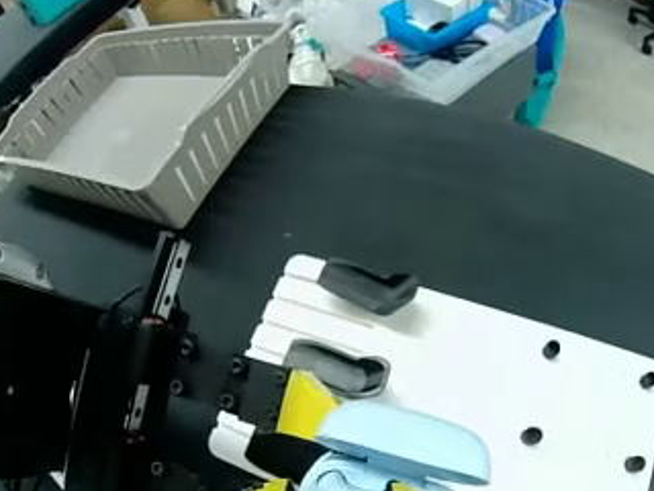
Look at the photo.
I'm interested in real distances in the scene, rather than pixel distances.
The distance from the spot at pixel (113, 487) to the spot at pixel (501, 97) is 77.8cm.
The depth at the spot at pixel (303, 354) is 25.8cm.
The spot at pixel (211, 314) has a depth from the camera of 32.6cm.
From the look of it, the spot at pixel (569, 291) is 28.6cm from the camera.
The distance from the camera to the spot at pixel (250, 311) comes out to 32.1cm.
